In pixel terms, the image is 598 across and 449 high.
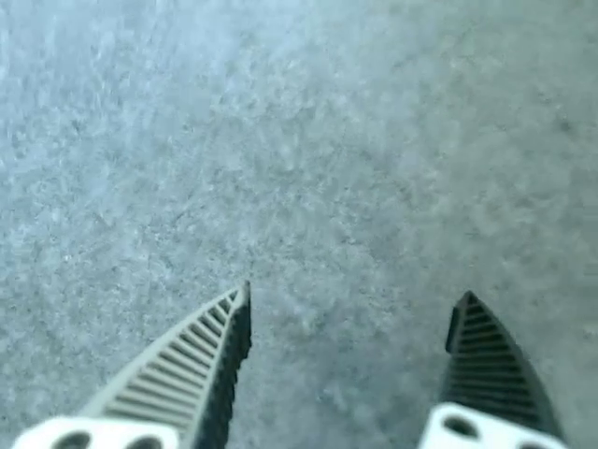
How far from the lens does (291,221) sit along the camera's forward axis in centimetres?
21.3

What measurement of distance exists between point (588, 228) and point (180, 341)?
0.214 meters

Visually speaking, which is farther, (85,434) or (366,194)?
(366,194)

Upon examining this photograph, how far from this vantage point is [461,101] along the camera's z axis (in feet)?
0.764

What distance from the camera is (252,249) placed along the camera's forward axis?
21.0 centimetres

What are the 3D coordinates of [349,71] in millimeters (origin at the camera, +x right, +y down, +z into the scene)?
(29, -88, 238)

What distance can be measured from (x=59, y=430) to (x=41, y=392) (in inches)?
5.87

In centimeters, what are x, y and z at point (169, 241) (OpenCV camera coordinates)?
(-6.4, 0.7, 21.1)

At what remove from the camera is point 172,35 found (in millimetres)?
244

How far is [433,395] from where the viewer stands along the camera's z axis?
0.193m

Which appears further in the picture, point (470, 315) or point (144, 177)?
point (144, 177)

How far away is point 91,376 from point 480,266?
7.59 inches

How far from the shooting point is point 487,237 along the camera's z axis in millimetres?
213

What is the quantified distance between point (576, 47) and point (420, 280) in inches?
6.77

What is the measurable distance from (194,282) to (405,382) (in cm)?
10.9

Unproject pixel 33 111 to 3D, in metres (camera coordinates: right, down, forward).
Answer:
(-0.143, -0.063, 0.228)

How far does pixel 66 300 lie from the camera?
204 mm

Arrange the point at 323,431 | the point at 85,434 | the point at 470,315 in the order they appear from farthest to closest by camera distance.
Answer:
the point at 323,431 > the point at 470,315 > the point at 85,434

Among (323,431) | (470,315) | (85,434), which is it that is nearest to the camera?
(85,434)

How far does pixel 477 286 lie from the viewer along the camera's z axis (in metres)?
0.206

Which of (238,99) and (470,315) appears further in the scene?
(238,99)

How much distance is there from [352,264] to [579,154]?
0.454 ft

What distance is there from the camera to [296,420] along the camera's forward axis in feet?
0.629
